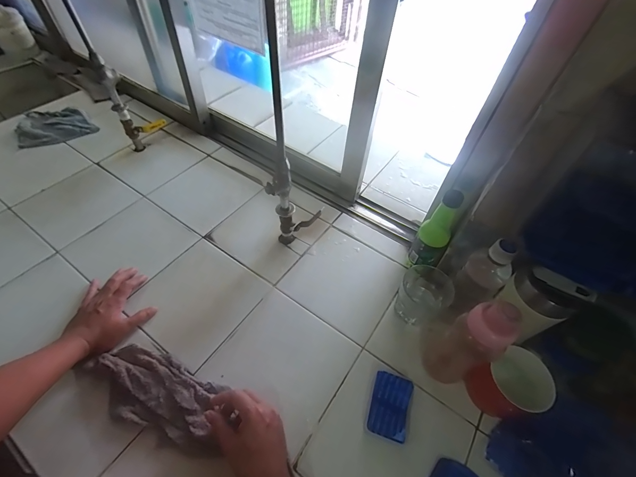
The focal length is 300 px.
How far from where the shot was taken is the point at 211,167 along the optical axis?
819mm

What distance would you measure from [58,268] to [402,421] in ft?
2.325

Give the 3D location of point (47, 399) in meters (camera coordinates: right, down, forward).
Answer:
(-0.408, 0.242, 0.458)

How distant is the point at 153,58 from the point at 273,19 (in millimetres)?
717

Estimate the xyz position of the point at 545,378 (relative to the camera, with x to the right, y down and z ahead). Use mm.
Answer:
(330, 202, 441)

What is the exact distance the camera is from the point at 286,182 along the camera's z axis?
527mm

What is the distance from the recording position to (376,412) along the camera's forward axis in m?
0.464

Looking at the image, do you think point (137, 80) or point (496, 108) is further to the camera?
point (137, 80)

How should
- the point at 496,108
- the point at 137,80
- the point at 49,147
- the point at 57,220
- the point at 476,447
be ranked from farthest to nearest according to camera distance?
the point at 137,80 → the point at 49,147 → the point at 57,220 → the point at 476,447 → the point at 496,108

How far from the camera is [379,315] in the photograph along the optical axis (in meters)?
0.571

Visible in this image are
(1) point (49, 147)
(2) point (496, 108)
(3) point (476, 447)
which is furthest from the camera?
(1) point (49, 147)

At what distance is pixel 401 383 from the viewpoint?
18.91 inches

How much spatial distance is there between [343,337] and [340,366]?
5.0cm

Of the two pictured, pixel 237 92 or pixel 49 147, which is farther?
pixel 237 92

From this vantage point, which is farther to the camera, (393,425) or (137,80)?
(137,80)

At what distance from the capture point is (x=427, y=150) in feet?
5.056

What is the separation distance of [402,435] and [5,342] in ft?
2.304

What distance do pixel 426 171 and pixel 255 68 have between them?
6.785 ft

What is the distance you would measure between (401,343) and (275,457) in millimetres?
273

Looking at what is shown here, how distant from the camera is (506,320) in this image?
35.9cm

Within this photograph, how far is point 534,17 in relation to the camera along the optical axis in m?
0.336

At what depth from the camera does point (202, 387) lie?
0.469m

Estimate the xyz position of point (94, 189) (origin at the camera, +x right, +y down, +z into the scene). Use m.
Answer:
(-0.539, -0.117, 0.734)
